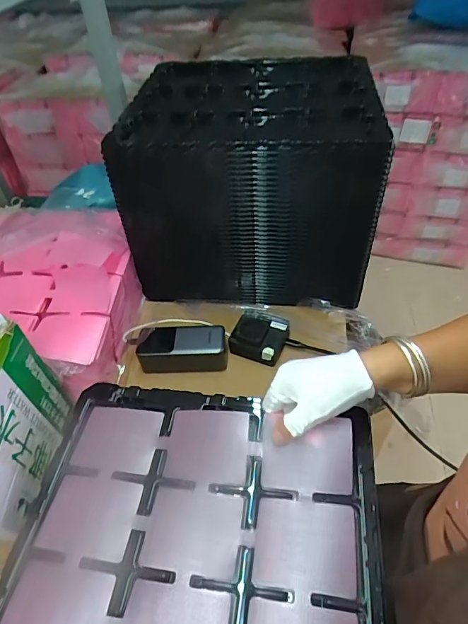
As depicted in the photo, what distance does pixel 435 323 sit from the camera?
6.883 feet

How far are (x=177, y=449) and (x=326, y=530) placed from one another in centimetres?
17.0

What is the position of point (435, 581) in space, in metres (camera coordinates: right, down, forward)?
(0.138, 0.185, 0.280)

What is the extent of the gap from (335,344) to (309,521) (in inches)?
12.24

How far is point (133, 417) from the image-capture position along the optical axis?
0.476 metres

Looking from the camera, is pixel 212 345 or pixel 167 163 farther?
pixel 212 345

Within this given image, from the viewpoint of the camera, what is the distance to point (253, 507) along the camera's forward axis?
39.9cm

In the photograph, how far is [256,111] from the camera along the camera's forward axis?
1.936ft

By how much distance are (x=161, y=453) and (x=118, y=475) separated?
0.161 ft

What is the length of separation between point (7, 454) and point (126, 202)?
0.354 m

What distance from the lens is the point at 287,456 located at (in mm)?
416

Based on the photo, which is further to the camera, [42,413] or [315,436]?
[42,413]

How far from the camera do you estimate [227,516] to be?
39.7 centimetres

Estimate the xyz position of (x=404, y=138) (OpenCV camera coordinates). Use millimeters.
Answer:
(729, -744, 1753)

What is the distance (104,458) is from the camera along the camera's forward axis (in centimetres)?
44.5

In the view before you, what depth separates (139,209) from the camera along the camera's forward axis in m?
0.594

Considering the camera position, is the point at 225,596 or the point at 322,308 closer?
the point at 225,596

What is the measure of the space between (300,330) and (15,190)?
158.4 cm

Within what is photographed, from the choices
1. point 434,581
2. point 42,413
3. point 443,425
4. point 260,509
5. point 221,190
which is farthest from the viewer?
point 443,425

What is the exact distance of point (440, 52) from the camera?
1749mm

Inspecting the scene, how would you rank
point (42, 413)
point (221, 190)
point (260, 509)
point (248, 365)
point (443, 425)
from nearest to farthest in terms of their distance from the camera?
point (260, 509) < point (42, 413) < point (221, 190) < point (248, 365) < point (443, 425)

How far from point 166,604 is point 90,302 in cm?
37.5

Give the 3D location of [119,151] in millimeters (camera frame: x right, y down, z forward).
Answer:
(-147, -205, 524)
